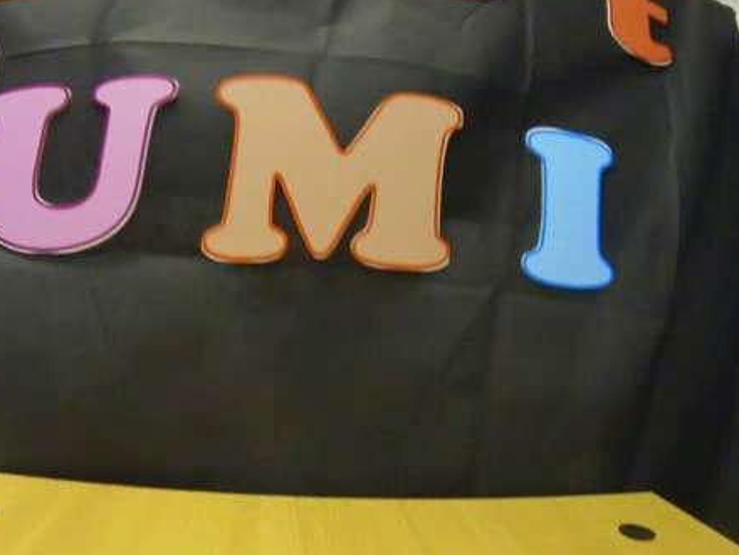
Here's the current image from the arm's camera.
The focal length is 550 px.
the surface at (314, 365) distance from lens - 71.4 centimetres.
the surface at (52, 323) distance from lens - 65.0 centimetres.
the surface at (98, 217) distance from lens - 66.9 centimetres.
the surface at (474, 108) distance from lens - 76.2 centimetres.
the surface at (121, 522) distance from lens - 47.9 centimetres.
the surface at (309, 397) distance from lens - 71.2 centimetres.
